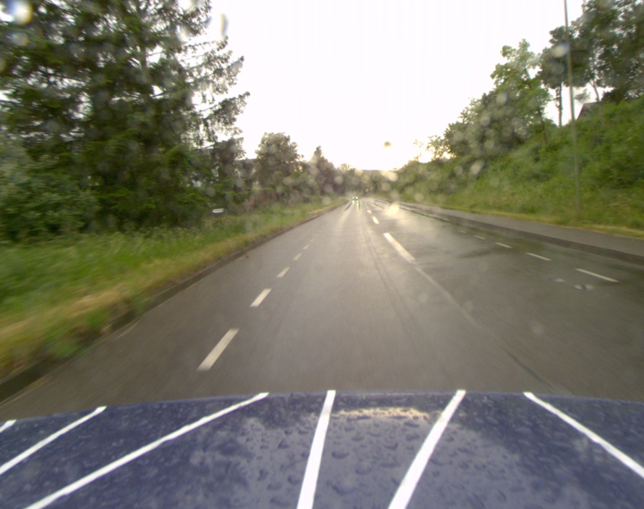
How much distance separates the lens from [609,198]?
13380mm

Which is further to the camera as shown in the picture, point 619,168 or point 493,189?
point 493,189

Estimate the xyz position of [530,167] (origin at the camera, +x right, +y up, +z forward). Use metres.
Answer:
(12.46, 5.20, 21.99)

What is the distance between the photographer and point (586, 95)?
19671mm

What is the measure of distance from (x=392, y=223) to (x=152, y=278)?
15032 millimetres

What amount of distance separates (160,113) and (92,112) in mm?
3488

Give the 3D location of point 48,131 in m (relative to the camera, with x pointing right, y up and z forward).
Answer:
(-7.92, 3.58, 10.96)

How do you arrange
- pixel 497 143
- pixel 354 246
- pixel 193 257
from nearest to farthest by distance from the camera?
pixel 193 257
pixel 354 246
pixel 497 143

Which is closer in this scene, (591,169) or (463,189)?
(591,169)

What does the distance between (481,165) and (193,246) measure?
33.9m

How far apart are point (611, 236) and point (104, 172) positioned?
1592 cm

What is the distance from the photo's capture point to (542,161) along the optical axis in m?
21.7

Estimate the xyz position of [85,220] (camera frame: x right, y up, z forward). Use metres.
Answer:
(-6.24, 0.93, 10.31)

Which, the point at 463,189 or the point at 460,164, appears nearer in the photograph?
the point at 463,189

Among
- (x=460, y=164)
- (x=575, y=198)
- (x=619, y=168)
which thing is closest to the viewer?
(x=619, y=168)

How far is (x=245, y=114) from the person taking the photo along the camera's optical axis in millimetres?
18198

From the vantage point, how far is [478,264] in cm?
851

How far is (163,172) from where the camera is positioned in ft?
36.0

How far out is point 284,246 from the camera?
1293 cm

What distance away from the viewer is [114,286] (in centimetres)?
638

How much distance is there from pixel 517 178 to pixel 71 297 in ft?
82.3

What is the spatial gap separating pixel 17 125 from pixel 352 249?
9449 millimetres

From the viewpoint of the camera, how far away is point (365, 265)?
9145mm
